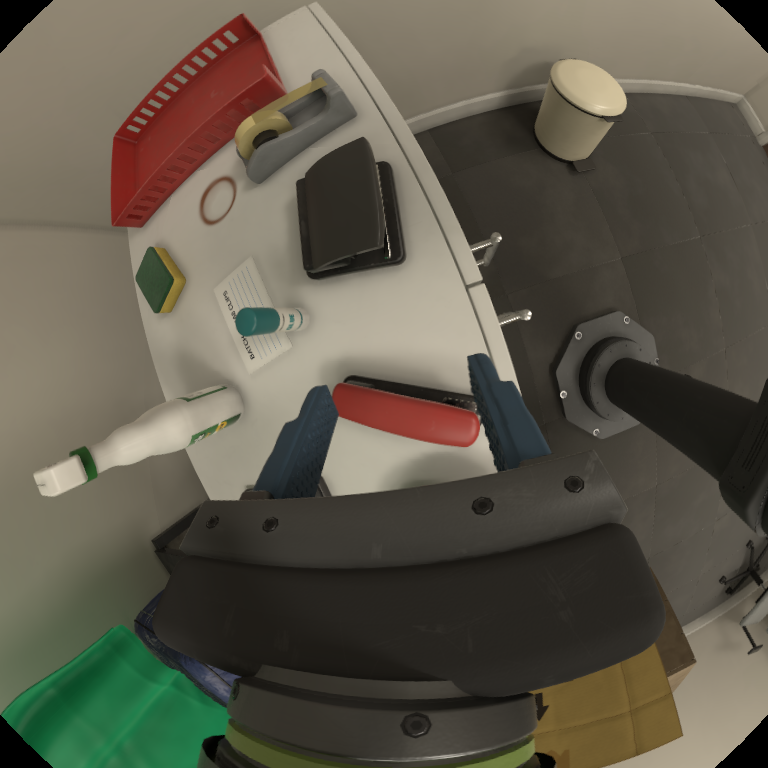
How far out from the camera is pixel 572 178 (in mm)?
806

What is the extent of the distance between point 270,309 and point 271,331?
0.02 metres

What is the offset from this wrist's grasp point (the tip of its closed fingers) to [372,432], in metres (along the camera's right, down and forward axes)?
(-0.020, 0.052, 0.178)

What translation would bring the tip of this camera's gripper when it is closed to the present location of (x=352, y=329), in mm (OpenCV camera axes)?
(-40, -58, 159)

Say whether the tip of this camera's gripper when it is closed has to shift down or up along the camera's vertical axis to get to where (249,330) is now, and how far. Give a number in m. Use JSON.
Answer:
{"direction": "up", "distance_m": 0.046}

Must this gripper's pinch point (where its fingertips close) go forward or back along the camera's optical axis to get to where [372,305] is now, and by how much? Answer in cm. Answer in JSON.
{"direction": "forward", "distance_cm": 14.8}

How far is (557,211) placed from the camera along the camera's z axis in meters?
0.86

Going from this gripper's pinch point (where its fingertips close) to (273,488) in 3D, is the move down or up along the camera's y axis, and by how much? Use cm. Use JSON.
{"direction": "down", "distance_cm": 3.4}

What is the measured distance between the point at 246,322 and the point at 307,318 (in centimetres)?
9.2

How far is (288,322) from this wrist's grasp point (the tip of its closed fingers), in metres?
0.17

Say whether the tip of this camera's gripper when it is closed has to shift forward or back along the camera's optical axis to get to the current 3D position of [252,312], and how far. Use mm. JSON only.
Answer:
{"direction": "forward", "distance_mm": 77}

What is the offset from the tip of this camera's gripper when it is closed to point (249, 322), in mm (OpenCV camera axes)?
(-119, -52, 78)

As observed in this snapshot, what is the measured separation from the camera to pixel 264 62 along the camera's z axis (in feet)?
0.83

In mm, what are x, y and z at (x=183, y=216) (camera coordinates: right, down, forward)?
(-301, -252, 341)

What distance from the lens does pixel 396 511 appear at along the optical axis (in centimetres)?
6.3

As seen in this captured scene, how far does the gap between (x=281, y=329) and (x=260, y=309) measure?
3.7 cm

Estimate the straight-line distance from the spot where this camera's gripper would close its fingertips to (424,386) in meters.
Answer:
0.16

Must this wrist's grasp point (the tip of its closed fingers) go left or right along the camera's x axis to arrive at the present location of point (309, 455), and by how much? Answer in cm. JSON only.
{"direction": "left", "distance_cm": 3.8}

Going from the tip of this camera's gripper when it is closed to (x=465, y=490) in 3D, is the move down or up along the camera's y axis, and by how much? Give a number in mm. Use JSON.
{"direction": "down", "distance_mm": 22}

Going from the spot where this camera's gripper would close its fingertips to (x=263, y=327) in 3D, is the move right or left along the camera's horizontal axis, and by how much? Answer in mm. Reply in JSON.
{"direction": "left", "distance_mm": 111}
